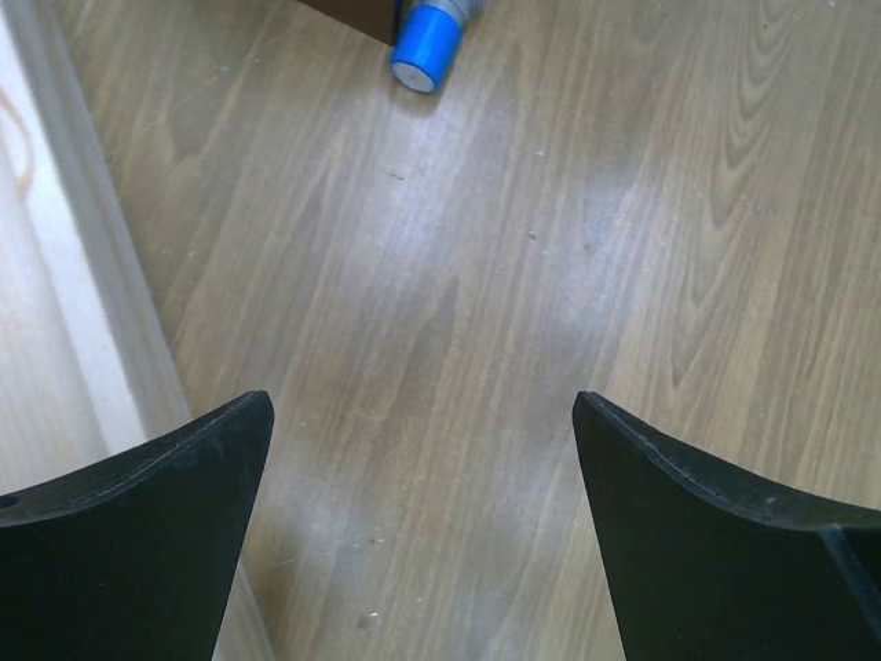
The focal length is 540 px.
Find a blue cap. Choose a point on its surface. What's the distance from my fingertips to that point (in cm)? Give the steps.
Where the fingertips would meet: at (421, 405), depth ≈ 14.9 cm
Blue cap: at (423, 55), depth ≈ 25.9 cm
Ahead = object depth - fingertip depth = 25.9 - 14.9 = 11.0 cm
Right of the fingertips ≈ -0.4 cm
Down from the fingertips ≈ -15.4 cm
Distance = √(ahead² + right² + down²) = √(11.0² + (-0.4)² + (-15.4)²) = 18.9 cm
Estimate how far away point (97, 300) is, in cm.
21.3
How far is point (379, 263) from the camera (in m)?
0.277
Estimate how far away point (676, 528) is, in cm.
8.4
